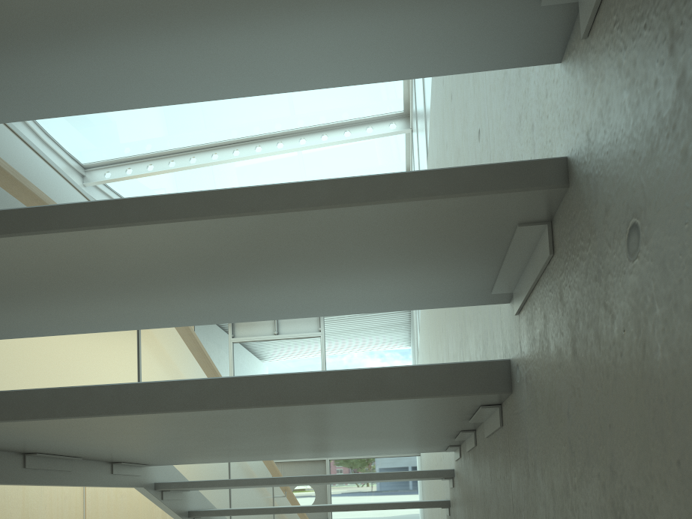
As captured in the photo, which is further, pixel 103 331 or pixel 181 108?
pixel 181 108

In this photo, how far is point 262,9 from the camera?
78 cm

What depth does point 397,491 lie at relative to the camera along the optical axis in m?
12.2

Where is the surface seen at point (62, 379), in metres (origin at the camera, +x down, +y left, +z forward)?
(0.45, 1.10, 2.44)

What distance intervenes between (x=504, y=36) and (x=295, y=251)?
1.25 feet

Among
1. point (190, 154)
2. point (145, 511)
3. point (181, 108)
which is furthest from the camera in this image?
point (145, 511)

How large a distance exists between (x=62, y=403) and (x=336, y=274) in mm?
705

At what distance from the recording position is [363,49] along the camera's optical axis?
85cm

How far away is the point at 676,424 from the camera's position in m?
0.49

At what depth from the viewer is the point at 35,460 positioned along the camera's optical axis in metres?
2.11

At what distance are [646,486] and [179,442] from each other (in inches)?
65.1

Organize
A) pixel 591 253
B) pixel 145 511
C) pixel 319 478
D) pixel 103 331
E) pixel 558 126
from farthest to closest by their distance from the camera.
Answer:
1. pixel 145 511
2. pixel 319 478
3. pixel 103 331
4. pixel 558 126
5. pixel 591 253

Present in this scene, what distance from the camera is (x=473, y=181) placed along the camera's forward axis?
2.79 ft

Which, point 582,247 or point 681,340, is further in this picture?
point 582,247

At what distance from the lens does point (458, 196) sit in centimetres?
85

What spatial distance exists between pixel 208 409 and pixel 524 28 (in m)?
0.88

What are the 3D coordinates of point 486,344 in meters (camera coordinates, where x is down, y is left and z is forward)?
(0.21, -0.36, 1.64)

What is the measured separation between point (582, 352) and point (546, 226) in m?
0.23

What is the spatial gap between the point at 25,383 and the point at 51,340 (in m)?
0.26

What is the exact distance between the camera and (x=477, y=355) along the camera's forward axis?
186 cm

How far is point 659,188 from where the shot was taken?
550mm

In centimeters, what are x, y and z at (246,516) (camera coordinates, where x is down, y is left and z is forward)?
(198, 80, 472)

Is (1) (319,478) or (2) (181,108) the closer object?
(1) (319,478)
